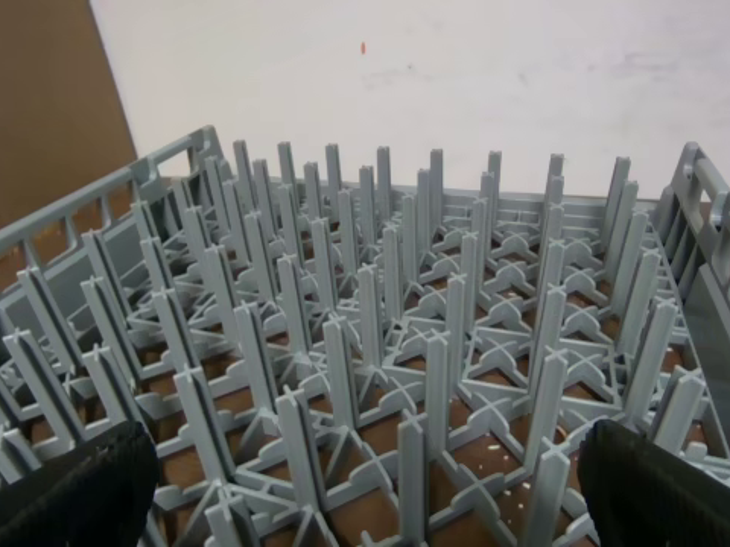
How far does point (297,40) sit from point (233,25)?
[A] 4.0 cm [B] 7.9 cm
B
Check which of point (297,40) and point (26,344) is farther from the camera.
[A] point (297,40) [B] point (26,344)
A
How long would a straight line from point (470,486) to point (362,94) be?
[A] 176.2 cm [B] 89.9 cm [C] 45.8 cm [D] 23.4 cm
C
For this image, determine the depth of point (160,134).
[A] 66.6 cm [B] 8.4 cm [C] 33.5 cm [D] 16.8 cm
A
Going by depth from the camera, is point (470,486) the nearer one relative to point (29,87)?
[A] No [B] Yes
B
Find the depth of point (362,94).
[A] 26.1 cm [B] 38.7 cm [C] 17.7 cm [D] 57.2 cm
D
